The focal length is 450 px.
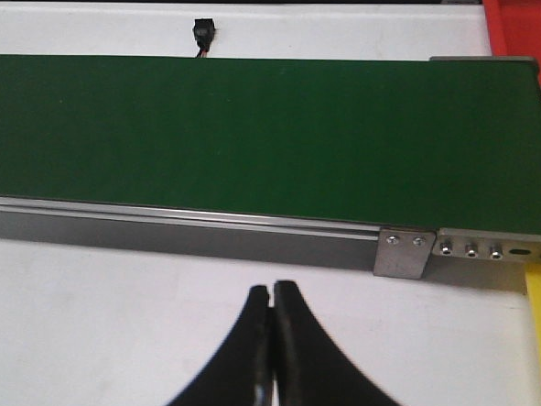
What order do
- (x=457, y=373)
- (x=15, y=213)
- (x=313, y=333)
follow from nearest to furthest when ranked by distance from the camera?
(x=313, y=333)
(x=457, y=373)
(x=15, y=213)

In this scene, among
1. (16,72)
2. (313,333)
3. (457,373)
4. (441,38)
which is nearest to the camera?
(313,333)

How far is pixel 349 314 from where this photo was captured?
0.32 metres

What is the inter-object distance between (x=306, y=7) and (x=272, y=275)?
326 mm

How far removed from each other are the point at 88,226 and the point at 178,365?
4.86 inches

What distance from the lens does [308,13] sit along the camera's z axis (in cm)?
50.8

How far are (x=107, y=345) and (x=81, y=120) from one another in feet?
0.57

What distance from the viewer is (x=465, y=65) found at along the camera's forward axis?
1.123 feet

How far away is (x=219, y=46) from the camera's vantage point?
0.49 metres

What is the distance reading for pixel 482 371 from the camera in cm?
29.5

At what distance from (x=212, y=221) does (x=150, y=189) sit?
2.00 inches

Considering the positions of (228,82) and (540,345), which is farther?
(228,82)

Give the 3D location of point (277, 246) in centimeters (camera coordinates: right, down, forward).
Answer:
(0.5, 3.1, 32.8)

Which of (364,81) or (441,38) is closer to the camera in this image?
(364,81)

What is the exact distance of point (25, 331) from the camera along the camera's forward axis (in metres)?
0.34

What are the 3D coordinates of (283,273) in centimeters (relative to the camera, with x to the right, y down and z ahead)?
(1.0, 5.4, 34.6)

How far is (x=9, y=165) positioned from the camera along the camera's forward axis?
0.34m

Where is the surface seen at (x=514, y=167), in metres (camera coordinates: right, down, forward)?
(0.156, -0.023, 0.291)

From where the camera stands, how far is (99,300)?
13.84 inches

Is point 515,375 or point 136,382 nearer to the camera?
point 515,375

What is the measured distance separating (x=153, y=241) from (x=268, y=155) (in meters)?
0.12

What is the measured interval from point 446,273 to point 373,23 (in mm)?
290

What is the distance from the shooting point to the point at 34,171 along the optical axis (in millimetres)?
337
